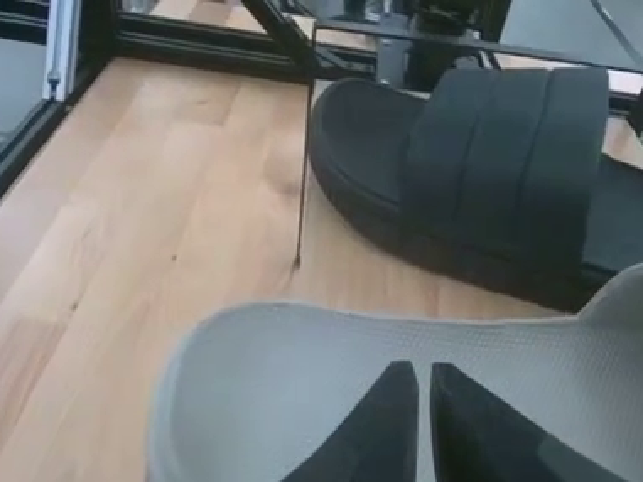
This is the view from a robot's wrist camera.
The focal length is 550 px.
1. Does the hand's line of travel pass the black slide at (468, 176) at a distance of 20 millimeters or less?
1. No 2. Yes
1
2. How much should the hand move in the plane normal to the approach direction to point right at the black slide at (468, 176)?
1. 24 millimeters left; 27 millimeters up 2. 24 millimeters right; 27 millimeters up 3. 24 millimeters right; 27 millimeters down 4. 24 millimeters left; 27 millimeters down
2
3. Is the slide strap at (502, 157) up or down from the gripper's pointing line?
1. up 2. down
1
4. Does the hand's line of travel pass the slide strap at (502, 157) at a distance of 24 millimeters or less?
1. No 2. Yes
1
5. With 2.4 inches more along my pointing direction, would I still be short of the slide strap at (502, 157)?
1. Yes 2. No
1
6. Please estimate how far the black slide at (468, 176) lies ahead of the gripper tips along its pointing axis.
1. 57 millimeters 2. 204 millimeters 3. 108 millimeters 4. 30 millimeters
3
